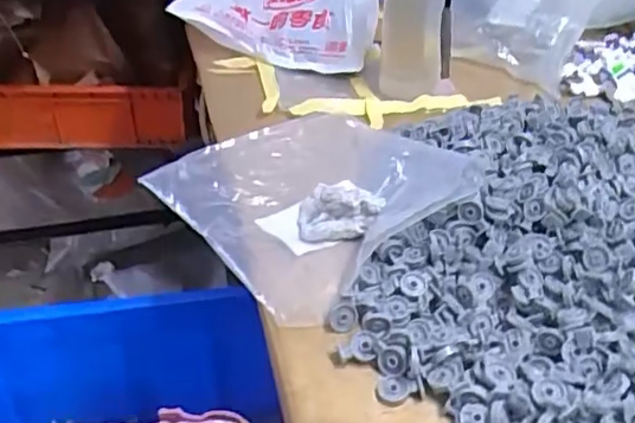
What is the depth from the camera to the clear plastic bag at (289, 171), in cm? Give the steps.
Edge pixels: (275, 318), (467, 155)
True size parallel to the image plane ≈ 20.8 cm
Apparent size = √((467 - 275)² + (318 - 155)²) = 252 px
Focal length ≈ 660 px
Distance = focal length · true size / apparent size = 660 · 20.8 / 252 = 54.5 cm
